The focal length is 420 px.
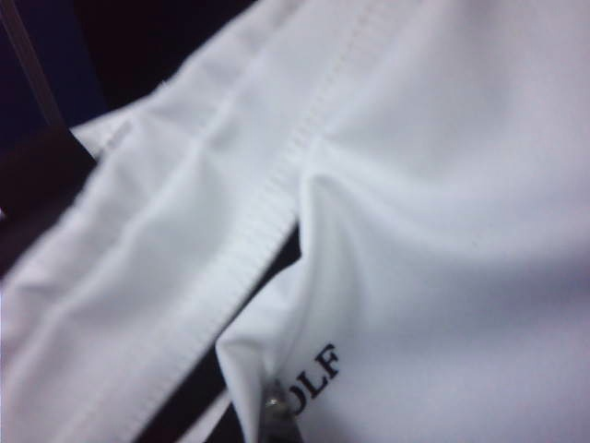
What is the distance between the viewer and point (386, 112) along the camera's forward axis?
0.480 ft

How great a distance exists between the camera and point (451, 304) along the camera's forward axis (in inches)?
5.33

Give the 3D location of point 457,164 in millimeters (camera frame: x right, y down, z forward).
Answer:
(53, -19, 142)

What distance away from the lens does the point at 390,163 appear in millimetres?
146

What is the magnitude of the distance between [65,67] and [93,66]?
24.8 centimetres

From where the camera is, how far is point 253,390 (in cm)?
8.8

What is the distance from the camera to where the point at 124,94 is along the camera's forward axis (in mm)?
250

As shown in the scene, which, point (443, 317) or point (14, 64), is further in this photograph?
point (14, 64)

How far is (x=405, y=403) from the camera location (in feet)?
0.437

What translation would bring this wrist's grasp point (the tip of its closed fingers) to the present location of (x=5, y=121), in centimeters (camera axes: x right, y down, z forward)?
(-31.6, -14.6, 36.6)

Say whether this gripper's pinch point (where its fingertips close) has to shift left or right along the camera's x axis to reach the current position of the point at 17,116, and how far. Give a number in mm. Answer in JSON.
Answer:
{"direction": "left", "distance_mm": 309}

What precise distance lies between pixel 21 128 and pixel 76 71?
0.103m

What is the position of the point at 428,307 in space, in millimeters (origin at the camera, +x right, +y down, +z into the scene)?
(42, 28, 136)

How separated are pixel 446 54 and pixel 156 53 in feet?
0.518

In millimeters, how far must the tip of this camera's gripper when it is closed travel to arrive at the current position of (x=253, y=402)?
10

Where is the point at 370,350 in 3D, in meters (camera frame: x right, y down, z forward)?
(0.023, 0.043, 0.137)

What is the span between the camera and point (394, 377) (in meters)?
0.135

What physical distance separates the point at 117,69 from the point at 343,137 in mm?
164

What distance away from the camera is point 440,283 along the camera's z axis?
5.35 inches

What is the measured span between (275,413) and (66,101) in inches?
19.85

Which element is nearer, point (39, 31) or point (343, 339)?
point (343, 339)

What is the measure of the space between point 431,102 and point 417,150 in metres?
0.017

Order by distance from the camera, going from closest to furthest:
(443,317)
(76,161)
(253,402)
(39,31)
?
(253,402) → (443,317) → (76,161) → (39,31)

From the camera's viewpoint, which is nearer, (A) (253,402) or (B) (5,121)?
(A) (253,402)

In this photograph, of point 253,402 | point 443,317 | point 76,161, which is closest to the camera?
point 253,402

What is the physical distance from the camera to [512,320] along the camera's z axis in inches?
5.25
